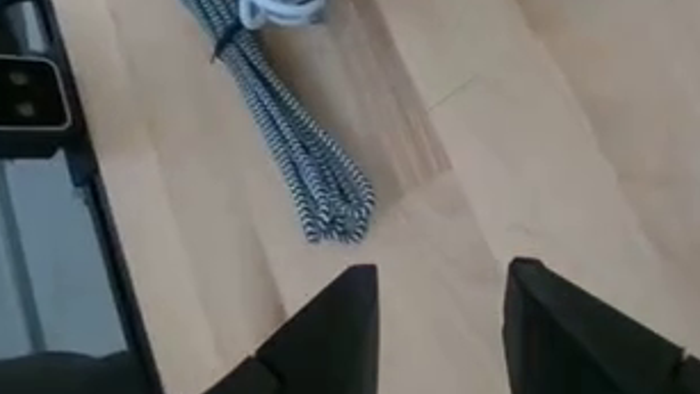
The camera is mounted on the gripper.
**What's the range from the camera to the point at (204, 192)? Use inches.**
About 12.7 in from the camera.

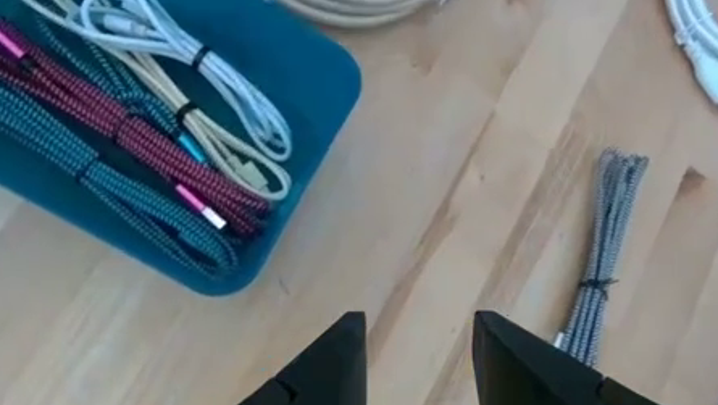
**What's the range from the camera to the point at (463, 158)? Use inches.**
About 12.6 in from the camera.

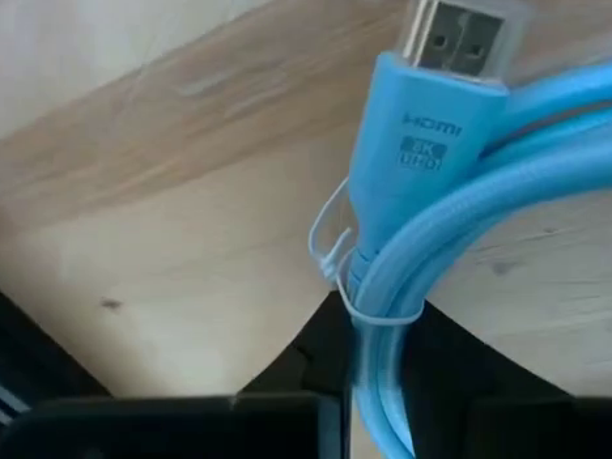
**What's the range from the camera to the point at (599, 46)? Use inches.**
About 2.5 in from the camera.

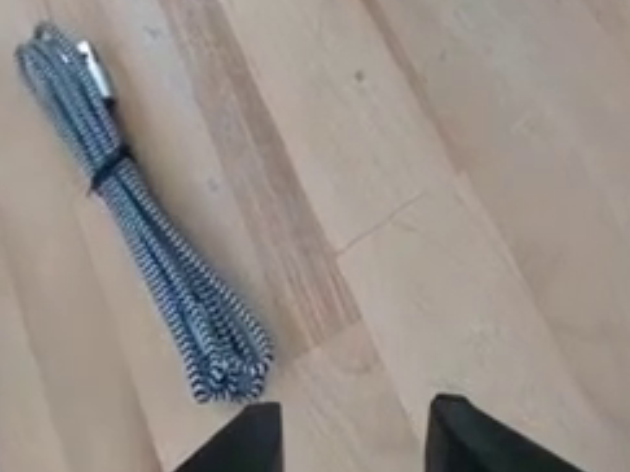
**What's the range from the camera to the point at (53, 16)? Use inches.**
About 13.3 in from the camera.

